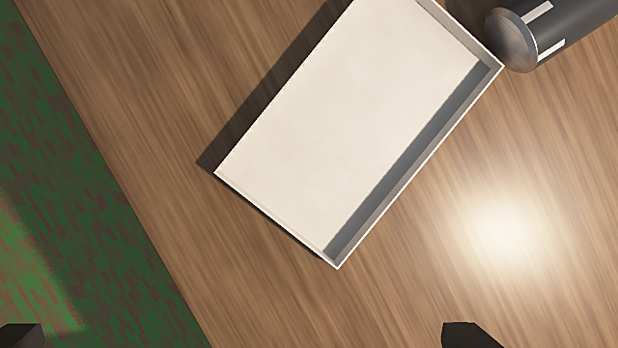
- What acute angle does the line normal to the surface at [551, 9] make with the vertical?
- 14 deg
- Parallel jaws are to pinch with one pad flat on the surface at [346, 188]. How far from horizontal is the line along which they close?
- 90 deg
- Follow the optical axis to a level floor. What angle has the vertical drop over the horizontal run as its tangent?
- 82 deg
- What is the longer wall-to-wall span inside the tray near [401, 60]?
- 24 centimetres
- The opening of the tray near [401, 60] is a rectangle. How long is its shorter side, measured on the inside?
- 14 centimetres
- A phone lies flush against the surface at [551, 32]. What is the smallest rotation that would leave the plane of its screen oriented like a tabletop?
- 15 deg
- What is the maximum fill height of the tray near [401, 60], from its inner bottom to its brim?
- 2 centimetres
